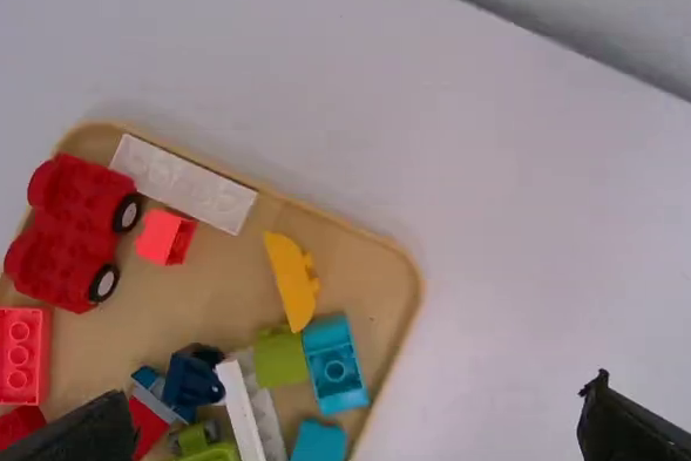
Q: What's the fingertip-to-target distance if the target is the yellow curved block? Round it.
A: approx. 0.20 m
